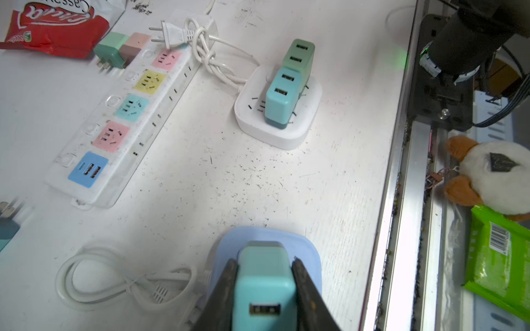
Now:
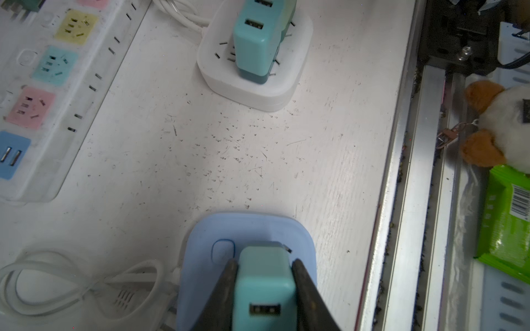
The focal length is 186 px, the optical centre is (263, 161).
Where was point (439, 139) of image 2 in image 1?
[428, 180]
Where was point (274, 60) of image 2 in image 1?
[292, 112]
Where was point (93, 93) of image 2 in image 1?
[153, 128]
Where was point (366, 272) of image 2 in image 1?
[366, 292]
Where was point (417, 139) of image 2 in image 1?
[409, 179]
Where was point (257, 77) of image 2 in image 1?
[279, 124]
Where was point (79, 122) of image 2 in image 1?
[140, 148]
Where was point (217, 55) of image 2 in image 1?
[249, 106]
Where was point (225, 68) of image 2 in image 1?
[255, 116]
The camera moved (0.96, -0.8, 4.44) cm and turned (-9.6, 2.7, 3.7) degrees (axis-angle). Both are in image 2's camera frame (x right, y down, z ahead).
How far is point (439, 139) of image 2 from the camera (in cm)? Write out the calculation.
Same point in image 1: (428, 180)
Lens distortion: small
Corrected for the turn = (428, 180) rotated by (9.6, -2.7, -3.7) degrees = (413, 139)
Shift in x = 413 - 439 = -26 px
Pixels from centre = 413 - 263 = 150 px
Depth = (focal length × move right - pixels from centre × move ahead) / shift = (186 × 0.96 - 150 × 4.44) / (-26) = (178.56 - 666) / (-26) = -487.44 / (-26) = 18.7 cm
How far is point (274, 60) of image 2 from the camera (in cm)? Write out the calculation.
Same point in image 1: (292, 112)
Lens distortion: small, but non-square pixels can throw off triangulation
Depth ≈ 16.6 cm
